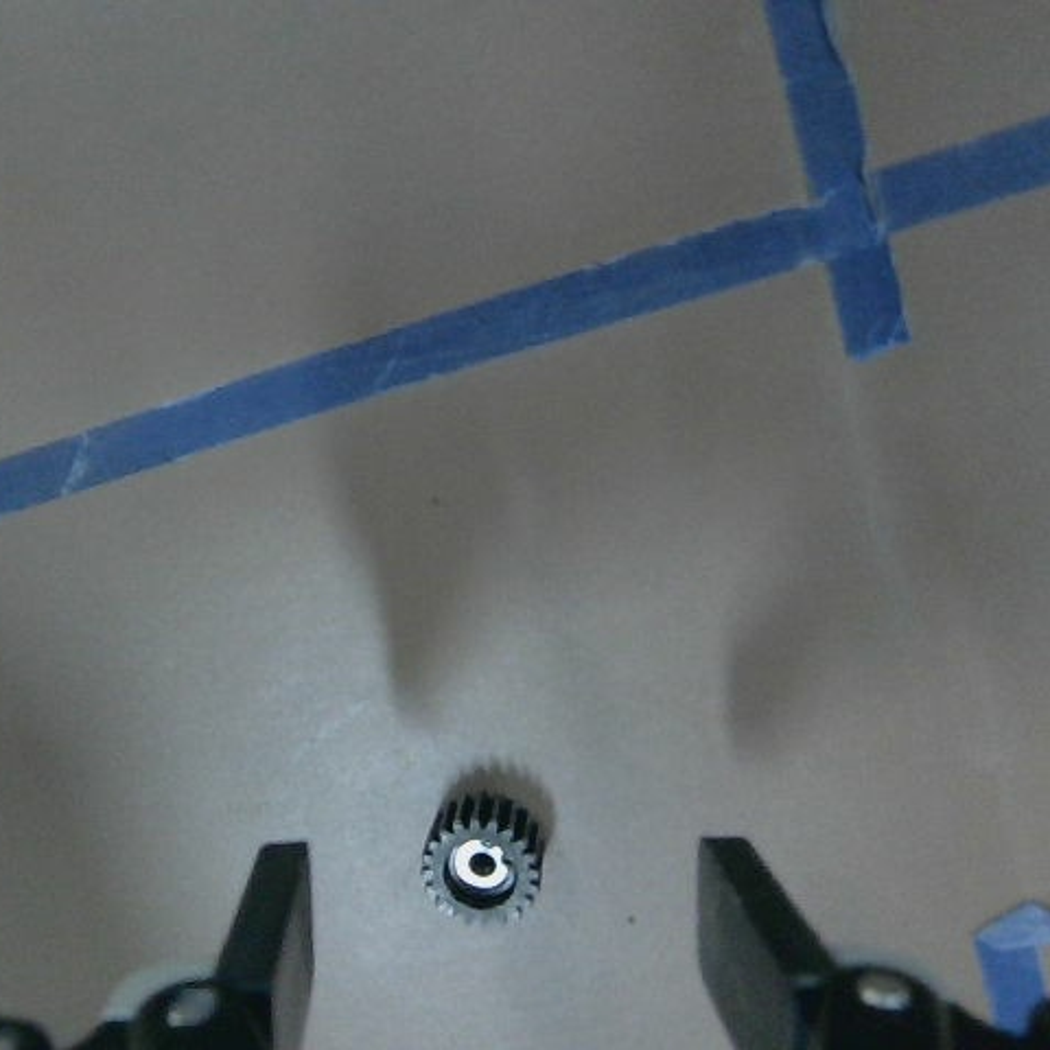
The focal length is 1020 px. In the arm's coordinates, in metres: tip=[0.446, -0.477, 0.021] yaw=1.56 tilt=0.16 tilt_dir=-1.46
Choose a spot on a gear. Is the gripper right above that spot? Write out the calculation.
Gear: at (482, 858)
Going straight down, the gripper lands at: (513, 825)
Error right in the image ≈ -0.006 m
Error up in the image ≈ -0.008 m
Image right, in the arm's axes = (cos(yaw), sin(yaw)) = (cos(1.56), sin(1.56)) = (0.011, 1.000)
Image up, in the arm's axes = (-sin(yaw), cos(yaw)) = (-1.000, 0.011)
Move = error right · image right + error up · image up = -0.006 · (0.011, 1.000) + (-0.008) · (-1.000, 0.011) = (0.008, -0.006) m
Target = tip + move = (0.446, -0.477) + (0.008, -0.006) = (0.454, -0.483) m
Distance to move = √(0.008² + (-0.006)²) = 0.010 m
Lined up (within 0.02 m)? 0.010 < 0.02, so yes
